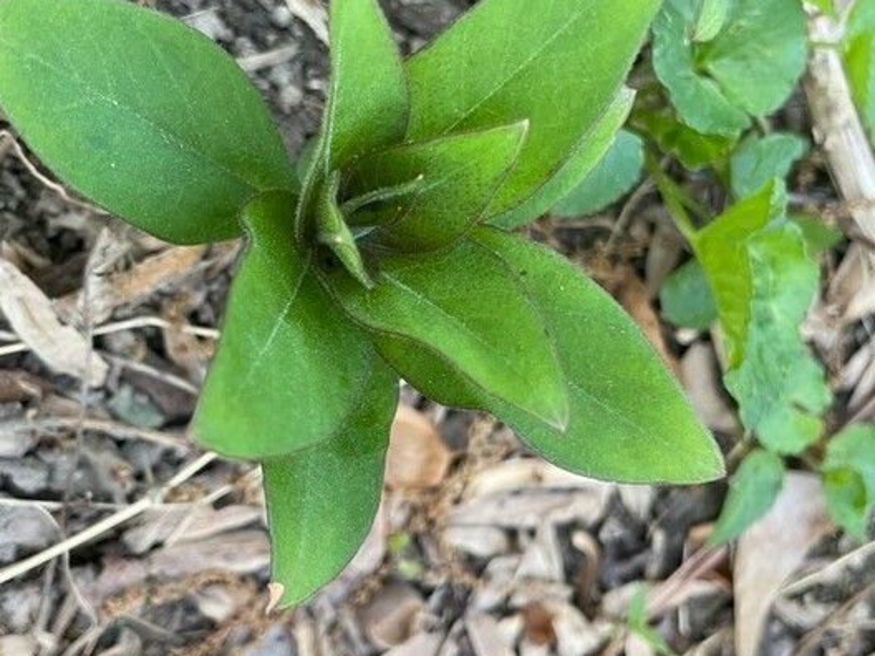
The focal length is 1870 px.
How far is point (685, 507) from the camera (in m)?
0.439
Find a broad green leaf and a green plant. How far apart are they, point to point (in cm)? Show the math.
Broad green leaf: at (597, 381), depth: about 30.1 cm
Green plant: at (372, 226), depth: about 30.6 cm
Offset in the image plane: about 4.4 cm
Depth offset = 30.6 - 30.1 = 0.5 cm
Distance = sqrt(offset in the image plane^2 + depth offset^2) = sqrt(4.4^2 + 0.5^2) = 4.4 cm
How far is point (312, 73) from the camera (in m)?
0.385
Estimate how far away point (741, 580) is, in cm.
43.9
